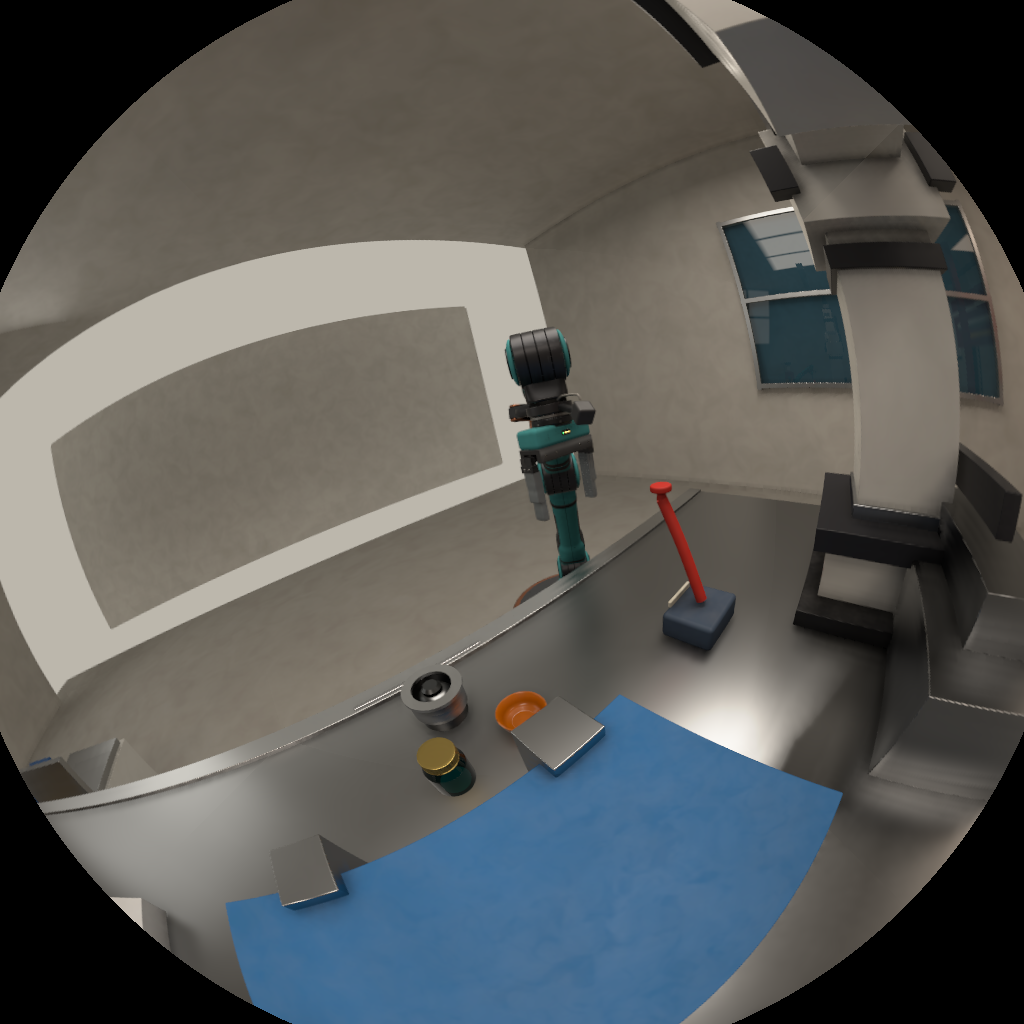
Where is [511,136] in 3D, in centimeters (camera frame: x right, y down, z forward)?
(-0.5, -363.4, 176.9)

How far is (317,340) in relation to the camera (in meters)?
5.44

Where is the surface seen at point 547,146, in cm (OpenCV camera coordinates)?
(36.8, -378.8, 197.0)

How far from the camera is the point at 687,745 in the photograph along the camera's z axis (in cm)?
27.3

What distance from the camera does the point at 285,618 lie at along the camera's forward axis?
9.261ft

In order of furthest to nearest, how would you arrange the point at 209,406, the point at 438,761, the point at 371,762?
the point at 209,406, the point at 371,762, the point at 438,761

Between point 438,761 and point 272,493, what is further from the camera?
point 272,493

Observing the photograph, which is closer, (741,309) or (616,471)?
(741,309)

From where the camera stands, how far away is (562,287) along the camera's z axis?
4362mm

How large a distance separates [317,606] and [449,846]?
343.8cm

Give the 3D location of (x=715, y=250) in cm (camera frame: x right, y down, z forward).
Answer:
(227.8, -292.7, 245.4)

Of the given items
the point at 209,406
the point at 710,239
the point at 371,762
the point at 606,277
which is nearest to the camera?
the point at 371,762

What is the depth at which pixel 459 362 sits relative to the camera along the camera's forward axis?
7.40 m

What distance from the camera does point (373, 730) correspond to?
0.53 meters

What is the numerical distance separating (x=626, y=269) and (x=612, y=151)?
1.67 metres

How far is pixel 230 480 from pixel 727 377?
813.0cm

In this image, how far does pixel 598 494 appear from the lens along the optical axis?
4399 millimetres

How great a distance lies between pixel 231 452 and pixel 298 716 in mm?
5722

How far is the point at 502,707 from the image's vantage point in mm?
525

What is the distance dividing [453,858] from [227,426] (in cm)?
727.0

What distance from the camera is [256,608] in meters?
3.16

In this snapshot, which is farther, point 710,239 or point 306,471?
point 306,471

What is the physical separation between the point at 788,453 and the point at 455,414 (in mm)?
6663
